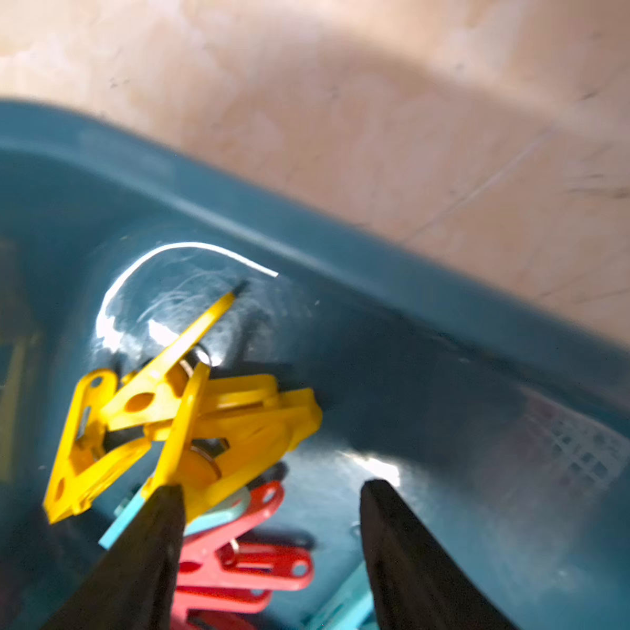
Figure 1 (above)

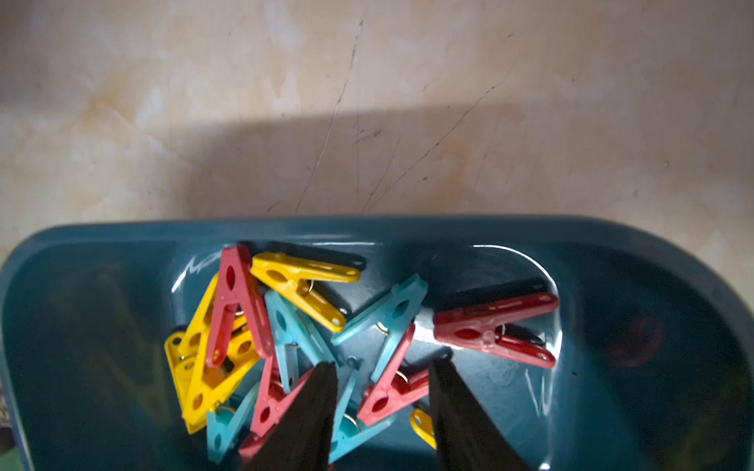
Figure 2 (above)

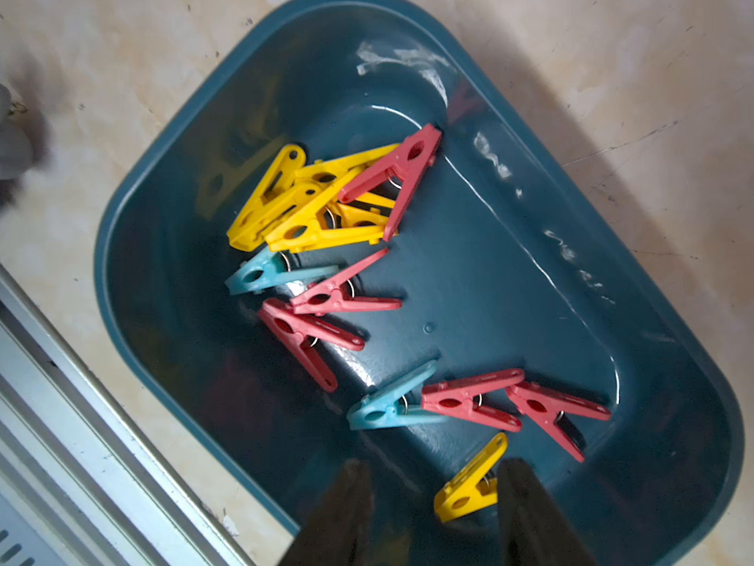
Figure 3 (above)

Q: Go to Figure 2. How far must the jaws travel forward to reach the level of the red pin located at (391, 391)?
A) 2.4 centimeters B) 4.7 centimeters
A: A)
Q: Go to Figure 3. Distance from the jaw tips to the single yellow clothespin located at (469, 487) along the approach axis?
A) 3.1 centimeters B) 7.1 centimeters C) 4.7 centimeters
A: B)
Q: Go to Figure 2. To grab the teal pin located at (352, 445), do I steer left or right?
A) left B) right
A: A)
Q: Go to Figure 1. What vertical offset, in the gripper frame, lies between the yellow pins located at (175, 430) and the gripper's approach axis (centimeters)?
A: Up by 1.9 centimeters.
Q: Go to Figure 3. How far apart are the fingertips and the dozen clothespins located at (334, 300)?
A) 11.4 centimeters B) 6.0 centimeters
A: A)
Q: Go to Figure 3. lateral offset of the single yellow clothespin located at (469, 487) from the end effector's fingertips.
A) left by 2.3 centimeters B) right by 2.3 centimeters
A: B)
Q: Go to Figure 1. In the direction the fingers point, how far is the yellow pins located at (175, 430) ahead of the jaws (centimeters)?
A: 0.8 centimeters.
